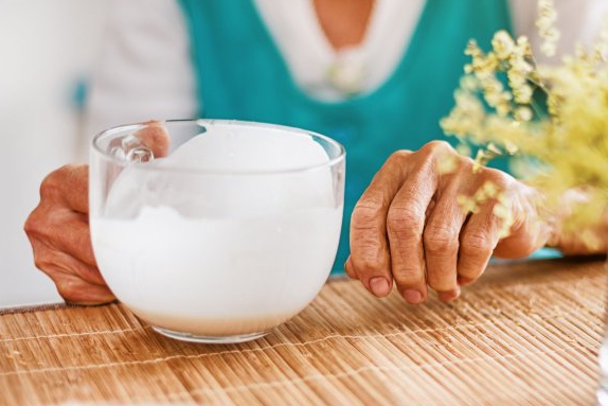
The glass mug measures 11 cm across.
The estimated length of the glass rim at column 218, row 122 is 12 cm.
Measured in 3D, the distance from the glass rim at column 218, row 122 to the glass mug at column 214, row 224 is 9 cm.
